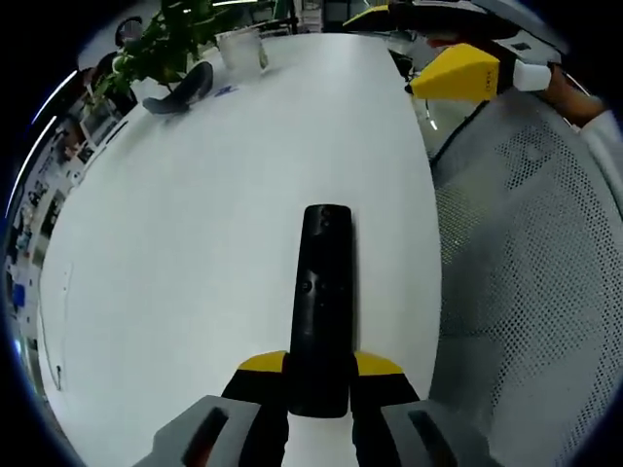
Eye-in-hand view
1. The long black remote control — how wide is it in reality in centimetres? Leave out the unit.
3
